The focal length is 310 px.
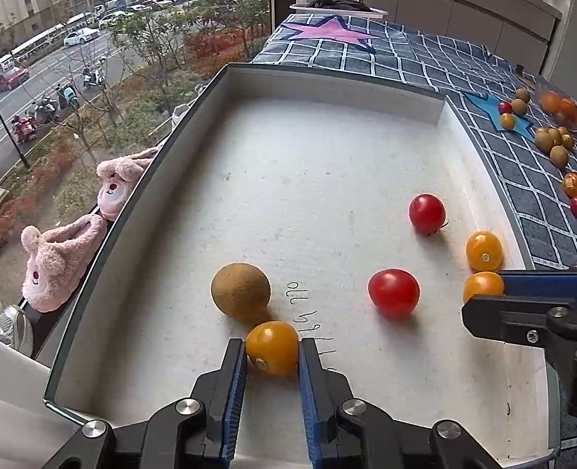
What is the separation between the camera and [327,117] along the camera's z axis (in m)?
0.253

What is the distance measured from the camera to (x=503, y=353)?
0.127 metres

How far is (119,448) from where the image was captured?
5.6 cm

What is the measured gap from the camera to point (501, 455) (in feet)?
0.303

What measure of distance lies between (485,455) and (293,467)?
7.4 cm

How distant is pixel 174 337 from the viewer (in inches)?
5.06

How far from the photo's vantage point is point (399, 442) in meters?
0.060

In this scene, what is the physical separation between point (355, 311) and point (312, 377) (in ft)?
0.187

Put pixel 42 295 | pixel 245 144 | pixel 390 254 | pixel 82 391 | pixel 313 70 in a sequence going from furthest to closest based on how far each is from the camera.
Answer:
pixel 42 295 → pixel 313 70 → pixel 245 144 → pixel 390 254 → pixel 82 391

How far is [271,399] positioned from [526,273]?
129mm

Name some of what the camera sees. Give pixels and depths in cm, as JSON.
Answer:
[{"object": "white tray", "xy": [319, 165], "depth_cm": 20.8}, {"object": "brown fruit", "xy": [240, 290], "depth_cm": 12.2}, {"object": "orange tomato", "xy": [271, 348], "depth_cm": 10.9}]

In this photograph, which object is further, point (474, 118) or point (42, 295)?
point (42, 295)

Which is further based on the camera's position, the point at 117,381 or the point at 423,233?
the point at 423,233

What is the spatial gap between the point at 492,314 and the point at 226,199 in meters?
0.154

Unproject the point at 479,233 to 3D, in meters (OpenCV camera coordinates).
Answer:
(0.110, -0.003, 0.155)

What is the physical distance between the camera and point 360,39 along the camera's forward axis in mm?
457

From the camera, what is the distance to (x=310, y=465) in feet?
0.316

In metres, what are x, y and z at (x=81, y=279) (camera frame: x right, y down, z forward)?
(-0.451, 0.089, 0.563)
